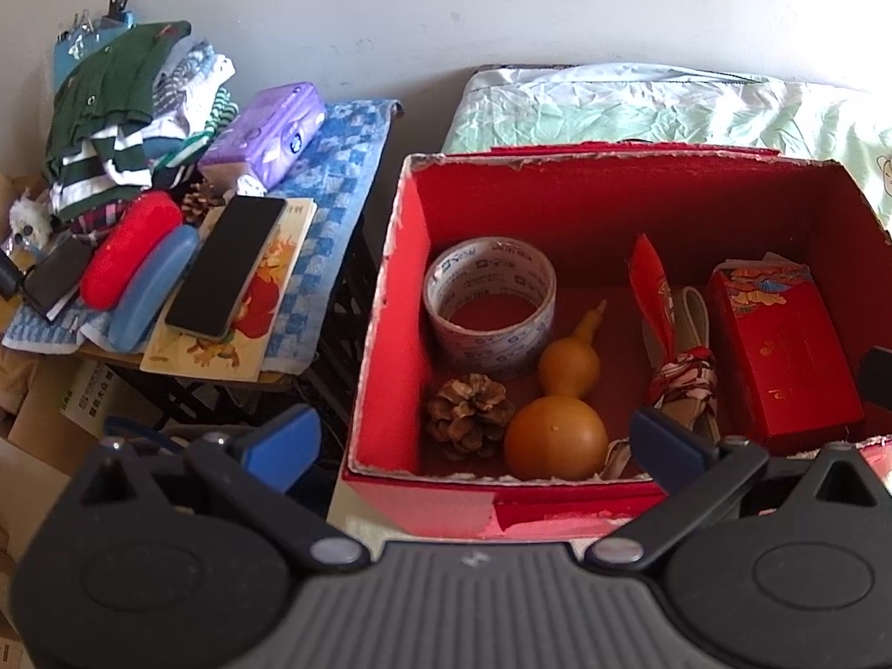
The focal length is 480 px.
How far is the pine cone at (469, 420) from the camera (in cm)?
29.2
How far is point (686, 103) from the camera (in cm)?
52.0
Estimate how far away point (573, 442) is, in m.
0.241
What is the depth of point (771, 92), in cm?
51.8
